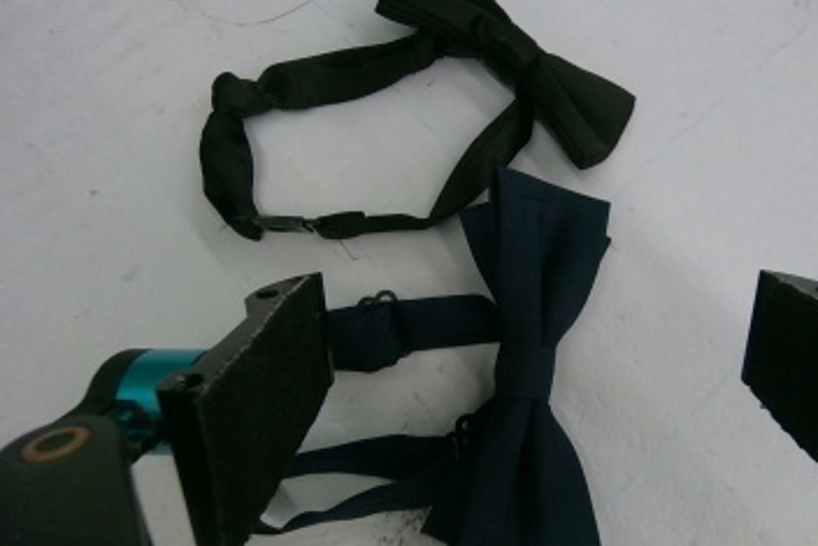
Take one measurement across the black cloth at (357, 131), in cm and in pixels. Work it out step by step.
True size ≈ 12.2 cm
Edges: (206, 189), (556, 56)
Size in pixels = √((556 - 206)² + (189 - 56)²) = 374 px
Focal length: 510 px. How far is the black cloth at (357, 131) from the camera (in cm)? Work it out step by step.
Distance = focal length × true size / size in pixels = 510 × 12.2 / 374 = 16.6 cm
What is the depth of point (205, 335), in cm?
15.9
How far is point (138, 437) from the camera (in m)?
0.06
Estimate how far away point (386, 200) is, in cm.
17.4
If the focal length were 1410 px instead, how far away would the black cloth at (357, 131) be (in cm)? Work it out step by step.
Distance = focal length × true size / size in pixels = 1410 × 12.2 / 374 = 46.0 cm
